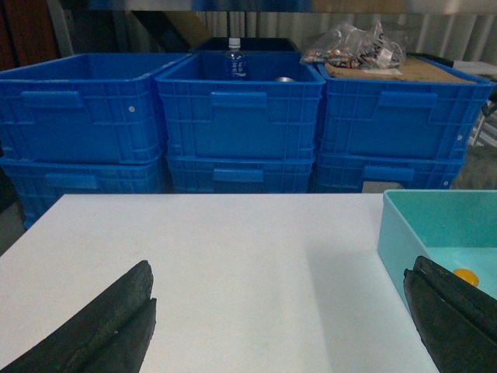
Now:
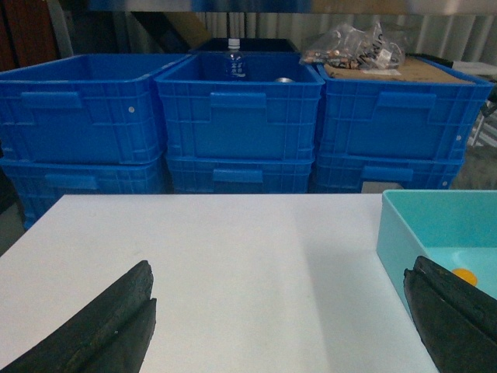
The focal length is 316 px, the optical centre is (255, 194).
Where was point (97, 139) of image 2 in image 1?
[97, 138]
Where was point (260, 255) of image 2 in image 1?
[261, 255]
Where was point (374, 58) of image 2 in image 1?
[375, 58]
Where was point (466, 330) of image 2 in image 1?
on the gripper
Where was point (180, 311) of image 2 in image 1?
[180, 311]
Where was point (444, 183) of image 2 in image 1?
[445, 183]
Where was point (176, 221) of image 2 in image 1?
[177, 221]
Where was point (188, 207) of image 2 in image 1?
[188, 206]
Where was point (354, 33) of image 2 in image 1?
[355, 33]
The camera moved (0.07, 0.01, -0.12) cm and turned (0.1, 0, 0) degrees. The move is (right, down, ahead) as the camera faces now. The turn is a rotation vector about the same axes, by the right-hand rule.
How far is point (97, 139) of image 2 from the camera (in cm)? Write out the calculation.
Match in image 1: (97, 138)
Lens distortion: small
With the camera's turn undone = (97, 138) rotated by (-0.1, 0, 0) degrees = (97, 139)
Parallax in x = 97 − 97 = 0 px, too small to triangulate
Estimated depth ≈ 58.0 cm
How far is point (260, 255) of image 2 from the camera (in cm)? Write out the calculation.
Match in image 1: (261, 255)
Lens distortion: small
With the camera's turn undone = (261, 255) rotated by (-0.1, 0, 0) degrees = (261, 256)
Parallax in x = 261 − 260 = 1 px, too small to triangulate
Estimated depth ≈ 46.9 cm
